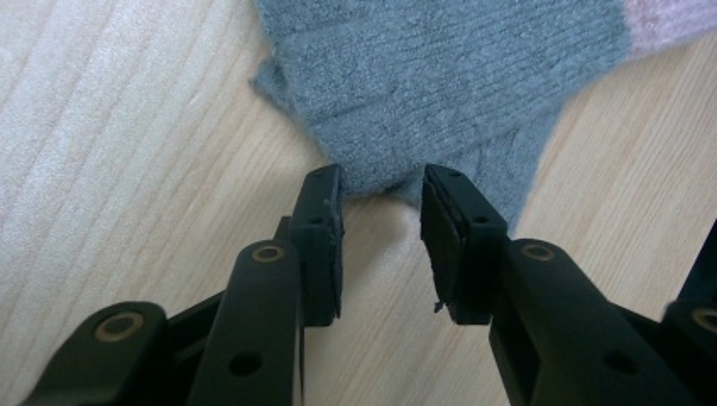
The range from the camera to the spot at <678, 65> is 14.3 cm.
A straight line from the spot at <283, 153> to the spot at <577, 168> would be 10.5 cm long.
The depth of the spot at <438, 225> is 8.8 cm.
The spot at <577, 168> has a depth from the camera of 13.4 cm.
